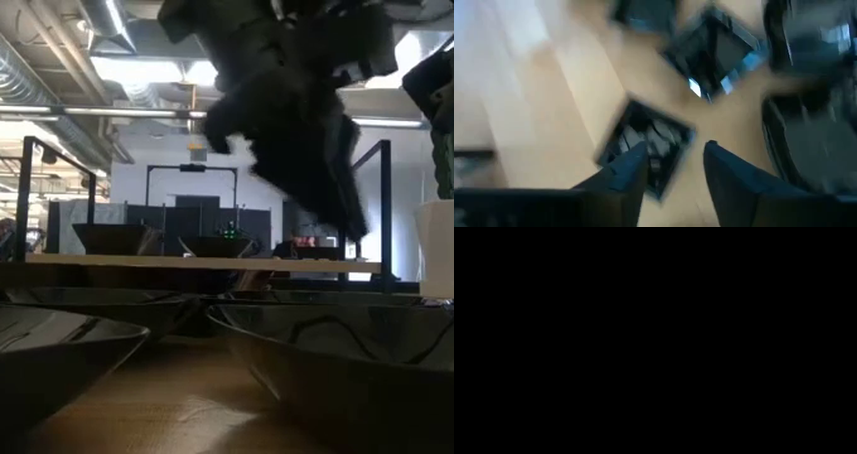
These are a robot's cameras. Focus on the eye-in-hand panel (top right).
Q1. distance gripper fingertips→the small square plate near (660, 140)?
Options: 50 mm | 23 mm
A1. 50 mm

